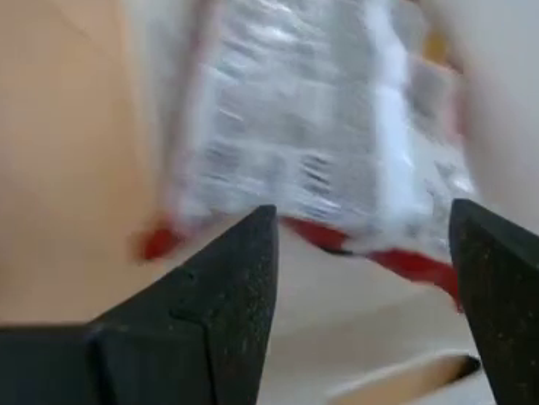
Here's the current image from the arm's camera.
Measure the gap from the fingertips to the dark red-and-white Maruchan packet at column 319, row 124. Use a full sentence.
Distance from the claw tips to the dark red-and-white Maruchan packet at column 319, row 124 is estimated at 5.8 centimeters.
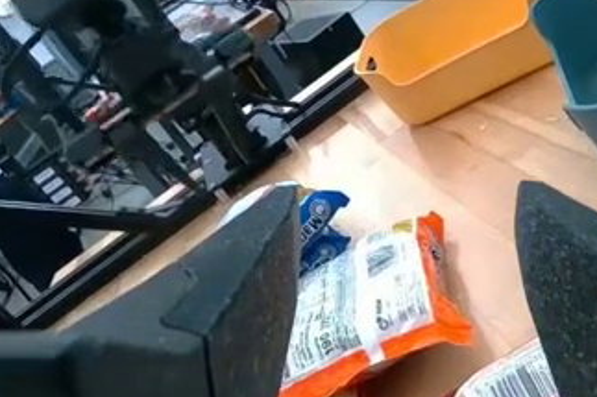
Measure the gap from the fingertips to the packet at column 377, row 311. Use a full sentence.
Distance from the claw tips to the packet at column 377, row 311 is estimated at 22.1 centimeters.
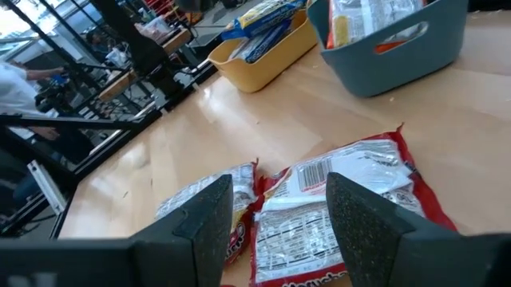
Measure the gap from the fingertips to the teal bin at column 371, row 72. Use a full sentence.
Distance from the claw tips to the teal bin at column 371, row 72 is estimated at 21.7 centimeters.
